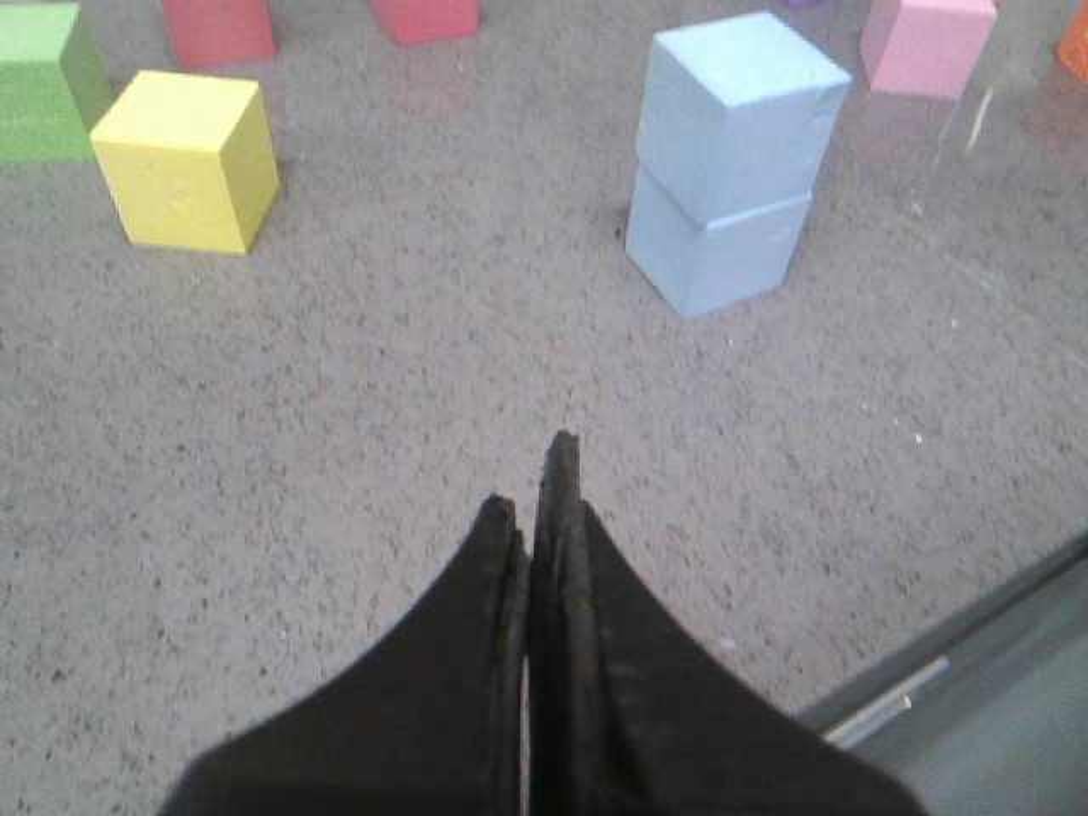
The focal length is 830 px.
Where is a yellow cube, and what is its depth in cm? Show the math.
Location: (182, 143)
Edges: (95, 152), (276, 170)
Apparent size = sqrt((276 - 95)**2 + (170 - 152)**2) = 182 px
Actual size ~ 8.8 cm
Depth = focal length * actual size / apparent size = 830 * 8.8 / 182 = 40.1 cm
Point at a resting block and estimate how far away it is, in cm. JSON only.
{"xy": [923, 46], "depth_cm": 54.7}
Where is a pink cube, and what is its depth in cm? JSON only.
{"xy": [213, 33], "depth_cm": 53.0}
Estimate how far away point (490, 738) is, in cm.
5.9
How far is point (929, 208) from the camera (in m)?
0.49
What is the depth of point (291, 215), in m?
0.45
